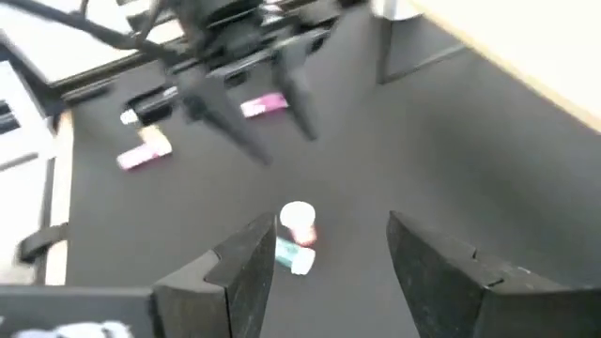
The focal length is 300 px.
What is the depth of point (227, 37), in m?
0.227
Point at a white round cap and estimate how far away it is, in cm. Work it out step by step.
Position in the image: (297, 214)
Edge pixels: (297, 201), (297, 228)
Size in pixels = 228 − 201 = 27 px
Actual size ≈ 2.7 cm
Depth = focal length × actual size / size in pixels = 300 × 2.7 / 27 = 30.0 cm
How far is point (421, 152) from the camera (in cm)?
39.3
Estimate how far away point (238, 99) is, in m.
0.497
